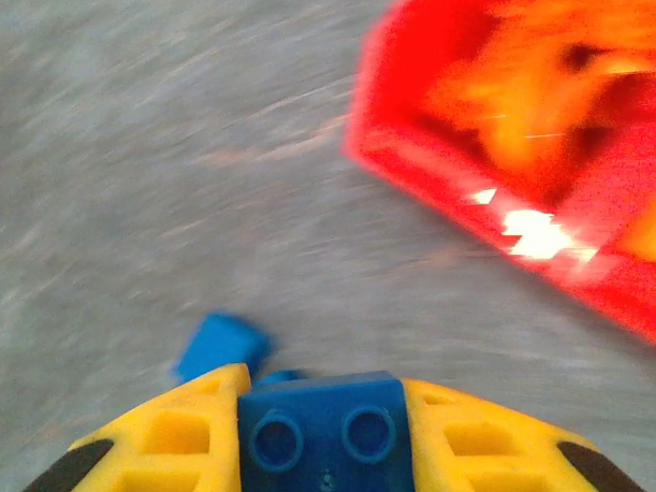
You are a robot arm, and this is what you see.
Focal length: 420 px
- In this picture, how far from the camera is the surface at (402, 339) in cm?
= 22.6
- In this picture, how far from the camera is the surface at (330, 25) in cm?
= 29.8
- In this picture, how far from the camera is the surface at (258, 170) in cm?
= 28.1
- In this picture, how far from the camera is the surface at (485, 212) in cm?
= 19.6
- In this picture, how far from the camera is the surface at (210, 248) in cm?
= 27.4
